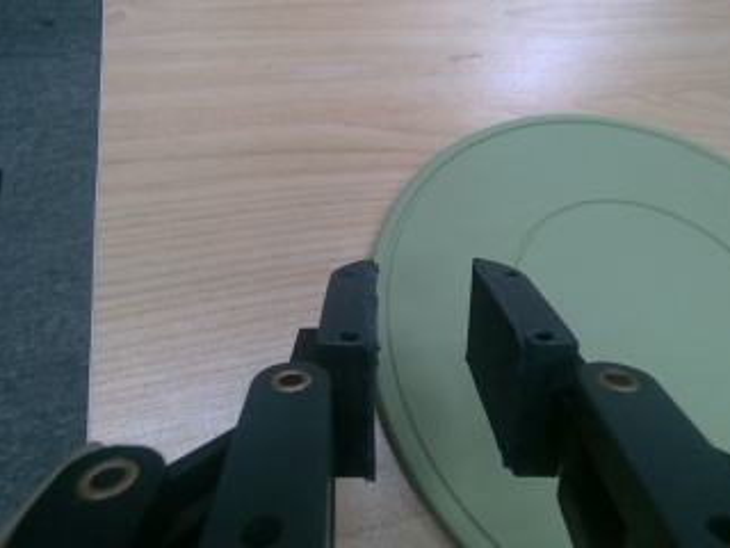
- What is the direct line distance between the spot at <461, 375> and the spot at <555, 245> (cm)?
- 5.5 cm
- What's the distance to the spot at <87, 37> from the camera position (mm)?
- 1106 mm
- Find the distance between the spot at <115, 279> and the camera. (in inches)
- 5.4 in
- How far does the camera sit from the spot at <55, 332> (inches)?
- 31.4 in
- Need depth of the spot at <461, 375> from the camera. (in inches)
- 4.9 in
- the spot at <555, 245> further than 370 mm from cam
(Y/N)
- N
